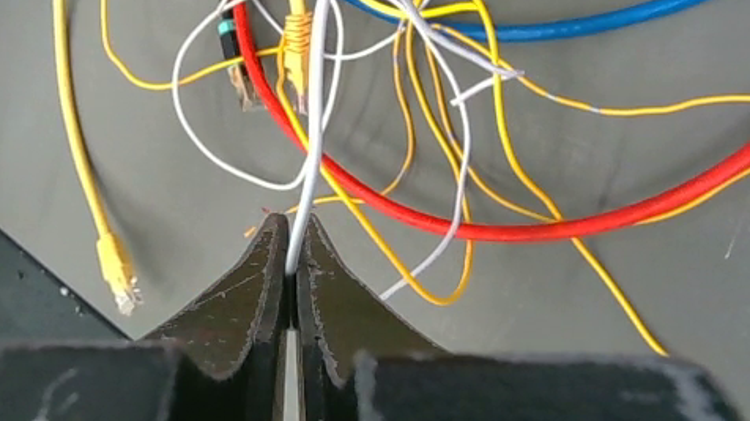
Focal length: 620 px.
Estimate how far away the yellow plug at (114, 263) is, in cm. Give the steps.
Physical span: about 4.0 cm
Edges: (104, 236), (132, 310)
Span in the image = sqrt((132 - 104)^2 + (310 - 236)^2) = 79 px
Distance from the camera = focal length * physical span / span in the image = 620 * 4.0 / 79 = 31.4 cm
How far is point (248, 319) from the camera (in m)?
0.084
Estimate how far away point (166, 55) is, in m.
0.316
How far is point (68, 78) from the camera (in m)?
0.352
